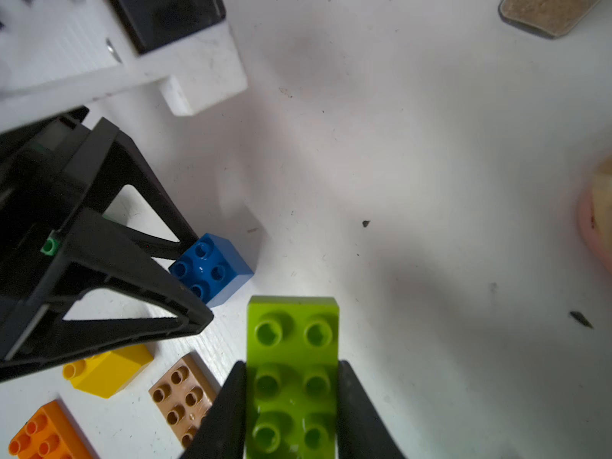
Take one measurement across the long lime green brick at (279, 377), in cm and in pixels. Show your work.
Real size ≈ 2.8 cm
Edges: (247, 377), (336, 379)
Apparent size = √((336 − 247)² + (379 − 377)²) = 89 px
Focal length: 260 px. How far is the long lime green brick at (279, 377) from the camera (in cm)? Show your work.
Depth = focal length × real size ÷ apparent size = 260 × 2.8 ÷ 89 = 8.2 cm
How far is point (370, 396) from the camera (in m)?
0.166
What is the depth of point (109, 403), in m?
0.185
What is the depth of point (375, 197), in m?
0.184
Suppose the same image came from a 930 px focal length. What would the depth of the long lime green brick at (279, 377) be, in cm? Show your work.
Depth = focal length × real size ÷ apparent size = 930 × 2.8 ÷ 89 = 29.3 cm
